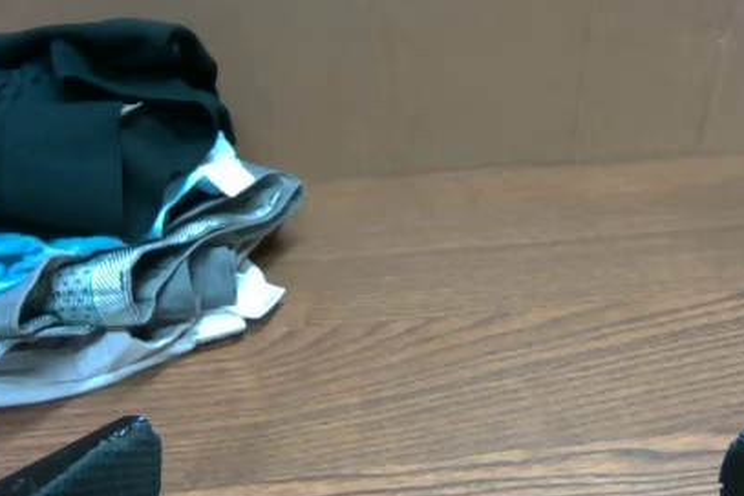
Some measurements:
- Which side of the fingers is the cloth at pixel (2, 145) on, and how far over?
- 23.4 cm to the left
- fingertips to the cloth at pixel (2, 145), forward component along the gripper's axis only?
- 23.0 cm
